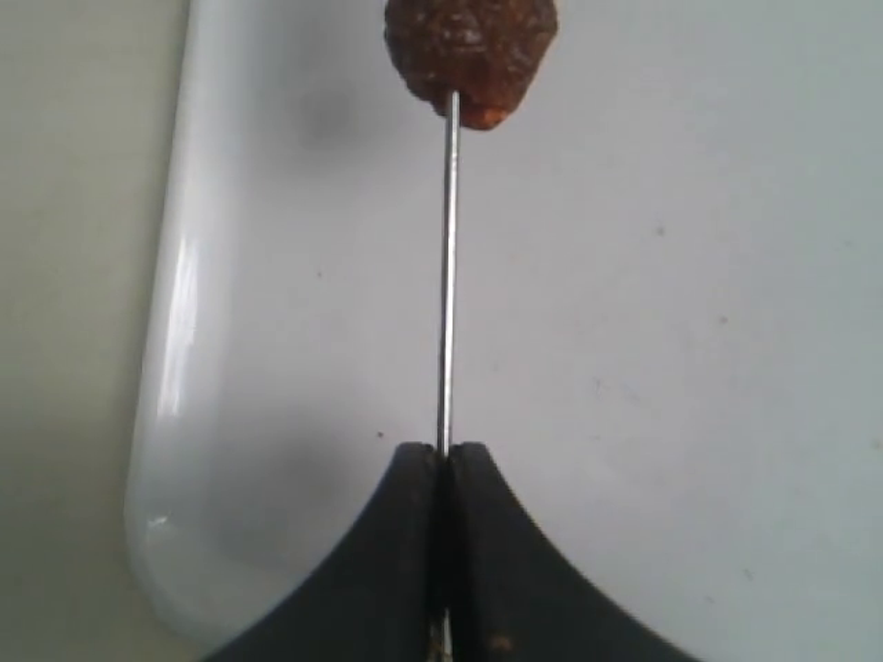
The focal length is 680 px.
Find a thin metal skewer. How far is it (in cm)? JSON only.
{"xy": [443, 442], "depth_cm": 11.2}
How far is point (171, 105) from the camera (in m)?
0.203
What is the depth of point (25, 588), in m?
0.199
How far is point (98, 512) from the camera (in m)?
0.191
